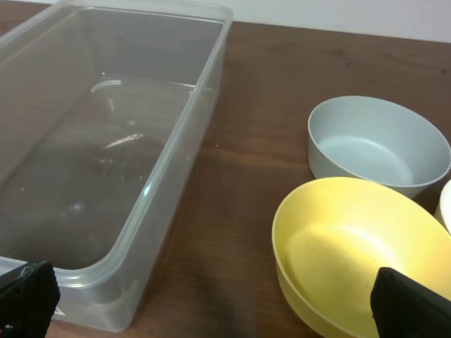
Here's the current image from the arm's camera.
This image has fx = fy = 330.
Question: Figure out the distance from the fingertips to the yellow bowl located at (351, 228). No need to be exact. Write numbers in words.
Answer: Eight inches.

